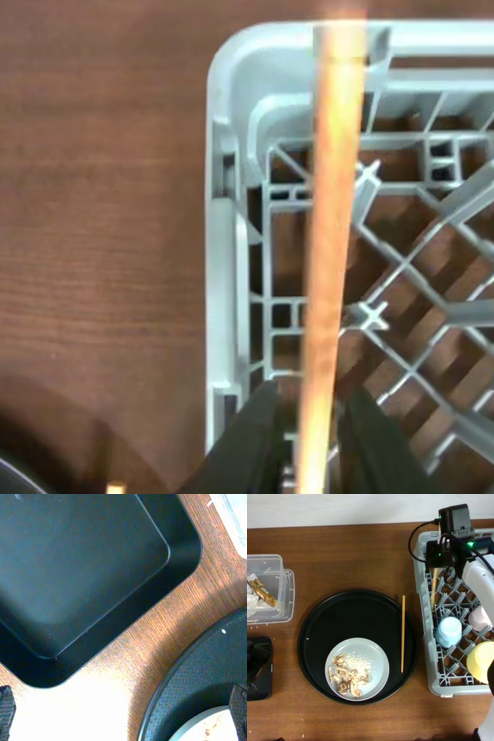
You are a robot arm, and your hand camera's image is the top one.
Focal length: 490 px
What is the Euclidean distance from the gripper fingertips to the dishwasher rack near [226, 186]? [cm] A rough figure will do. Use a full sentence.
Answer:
Right now, the dishwasher rack near [226, 186] is 11 centimeters from the gripper tips.
